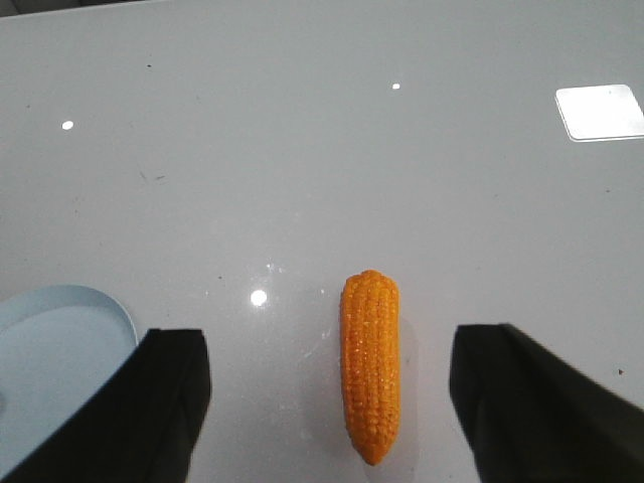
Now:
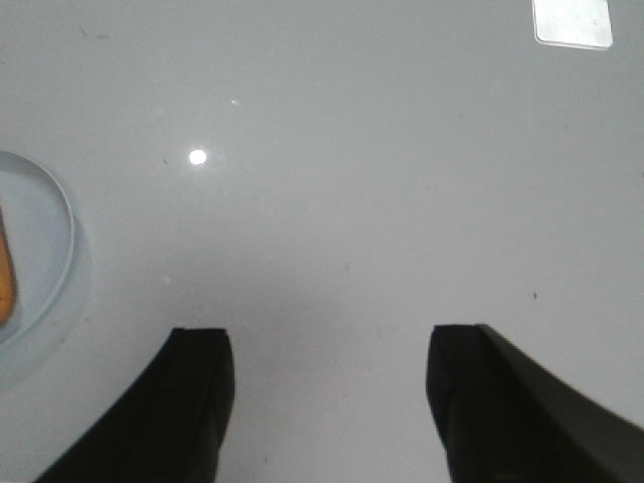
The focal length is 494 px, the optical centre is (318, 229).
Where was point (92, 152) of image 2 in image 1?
[155, 278]
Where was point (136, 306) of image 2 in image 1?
hidden
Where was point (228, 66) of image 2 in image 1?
[273, 187]
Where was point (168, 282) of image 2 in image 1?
[229, 394]
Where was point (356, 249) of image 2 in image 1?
[415, 339]
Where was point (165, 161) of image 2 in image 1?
[221, 277]
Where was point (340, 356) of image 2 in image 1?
[415, 458]
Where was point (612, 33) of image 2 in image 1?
out of view
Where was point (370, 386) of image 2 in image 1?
out of view
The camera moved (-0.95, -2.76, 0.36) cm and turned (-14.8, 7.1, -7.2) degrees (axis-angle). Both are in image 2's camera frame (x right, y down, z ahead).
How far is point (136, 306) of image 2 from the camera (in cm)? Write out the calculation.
In image 1: hidden, so can't triangulate
Estimated depth ≈ 38.1 cm
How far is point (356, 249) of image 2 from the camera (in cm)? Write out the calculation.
In image 1: (415, 339)
Lens distortion: small
Without the rotation = (415, 339) rotated by (14.8, -7.1, 7.2) degrees = (345, 216)
Shift in y = 216 − 249 = -33 px
Pixels from centre = 216 − 229 = -13 px
Depth = (focal length × move down − pixels from centre × move ahead) / shift = (494 × (-2.76) − (-13) × 0.36) / (-33) = (-1363.44 − (-4.68)) / (-33) = -1358.76 / (-33) = 41.2 cm
